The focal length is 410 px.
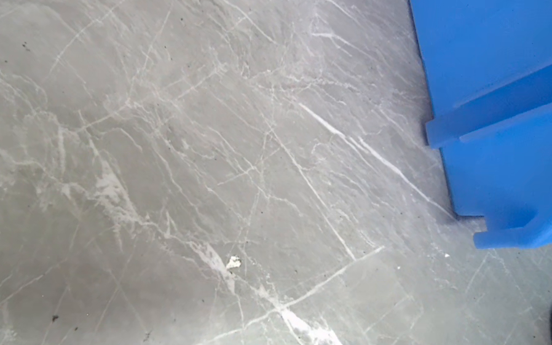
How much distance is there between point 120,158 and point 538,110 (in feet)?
0.63

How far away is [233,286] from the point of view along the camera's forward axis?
20.3cm

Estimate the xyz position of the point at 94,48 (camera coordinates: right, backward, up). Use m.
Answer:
(-0.088, -0.200, 0.055)

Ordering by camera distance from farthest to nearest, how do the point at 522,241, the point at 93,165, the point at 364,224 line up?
1. the point at 364,224
2. the point at 522,241
3. the point at 93,165

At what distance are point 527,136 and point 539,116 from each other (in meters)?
0.02

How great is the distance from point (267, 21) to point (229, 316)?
15.1 cm

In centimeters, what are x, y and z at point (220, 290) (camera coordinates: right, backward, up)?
(-2.8, -20.0, -5.5)

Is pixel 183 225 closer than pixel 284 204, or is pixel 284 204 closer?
pixel 183 225

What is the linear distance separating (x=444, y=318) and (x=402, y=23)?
0.563ft

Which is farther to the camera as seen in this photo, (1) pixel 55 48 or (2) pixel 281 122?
(2) pixel 281 122

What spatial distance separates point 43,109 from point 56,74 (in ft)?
0.06

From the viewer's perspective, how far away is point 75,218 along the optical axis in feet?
0.59

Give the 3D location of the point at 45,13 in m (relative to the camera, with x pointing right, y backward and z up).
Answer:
(-0.109, -0.194, 0.069)

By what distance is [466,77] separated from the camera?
0.793 ft

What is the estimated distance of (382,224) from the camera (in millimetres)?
243

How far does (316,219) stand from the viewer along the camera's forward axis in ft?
0.75

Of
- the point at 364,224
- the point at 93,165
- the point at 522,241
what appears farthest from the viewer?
the point at 364,224

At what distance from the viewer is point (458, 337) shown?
24.8 cm

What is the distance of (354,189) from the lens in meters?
0.24

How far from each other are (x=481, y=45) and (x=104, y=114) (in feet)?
0.64

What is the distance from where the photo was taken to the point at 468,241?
10.41 inches

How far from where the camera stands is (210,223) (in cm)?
20.5
